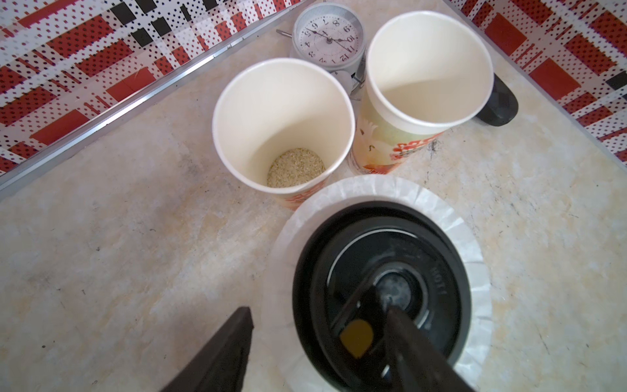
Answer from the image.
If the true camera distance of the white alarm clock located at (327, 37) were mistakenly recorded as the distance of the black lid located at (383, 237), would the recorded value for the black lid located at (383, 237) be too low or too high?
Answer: Too high
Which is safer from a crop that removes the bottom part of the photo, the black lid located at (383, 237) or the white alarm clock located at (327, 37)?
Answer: The white alarm clock
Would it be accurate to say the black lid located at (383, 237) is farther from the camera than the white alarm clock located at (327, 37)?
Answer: No
